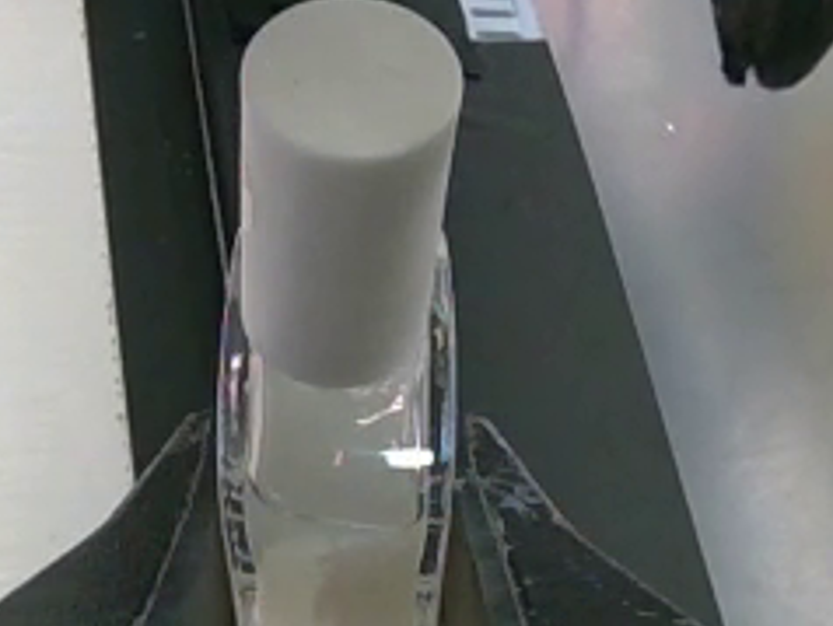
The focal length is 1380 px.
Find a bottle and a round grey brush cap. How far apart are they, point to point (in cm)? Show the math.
Bottle: pixel (337, 358), depth ≈ 10.6 cm
Round grey brush cap: pixel (355, 92), depth ≈ 9.5 cm
Gap across the image ≈ 1.9 cm
Depth gap = 10.6 - 9.5 = 1.1 cm
Total distance = √(gap across the image² + depth gap²) = √(1.9² + 1.1²) = 2.2 cm
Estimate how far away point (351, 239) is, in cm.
9.8
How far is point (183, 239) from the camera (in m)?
0.44
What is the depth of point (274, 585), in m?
0.12
